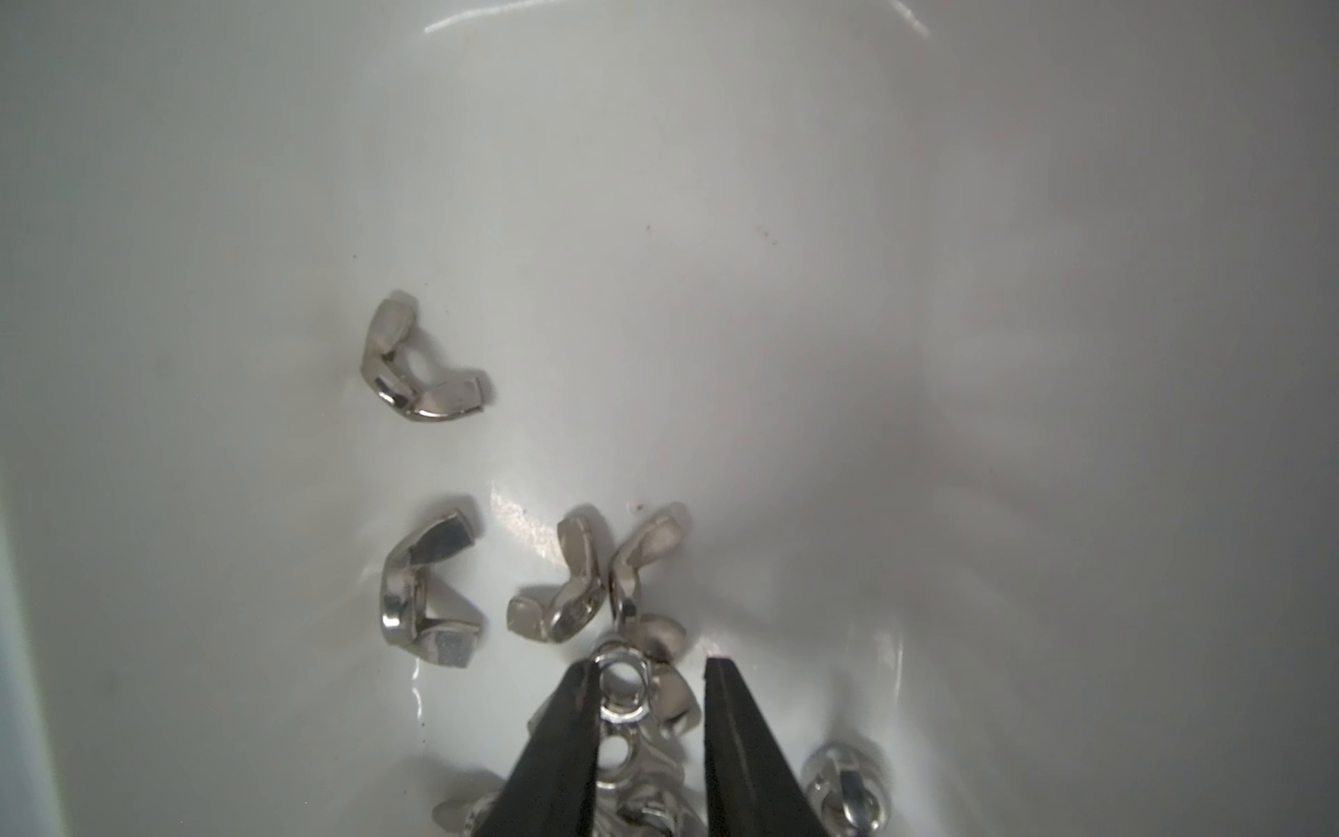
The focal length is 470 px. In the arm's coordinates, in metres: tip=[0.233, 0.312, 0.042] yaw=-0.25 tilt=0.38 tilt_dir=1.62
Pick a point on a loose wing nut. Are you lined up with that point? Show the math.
Loose wing nut: at (390, 384)
Spot straight below the gripper: (670, 627)
Error right in the picture: about -0.068 m
Error up in the picture: about 0.056 m
Picture right, in the arm's axes = (cos(yaw), sin(yaw)) = (cos(-0.25), sin(-0.25)) = (0.969, -0.247)
Picture up, in the arm's axes = (-sin(yaw), cos(yaw)) = (0.247, 0.969)
Move = error right * picture right + error up * picture up = -0.068 * (0.969, -0.247) + 0.056 * (0.247, 0.969) = (-0.052, 0.071) m
New position = tip + move = (0.233, 0.312) + (-0.052, 0.071) = (0.181, 0.383) m
Length of the move = sqrt((-0.052)^2 + 0.071^2) = 0.088 m
Lined up (within 0.02 m)? 0.088 >= 0.02, so no
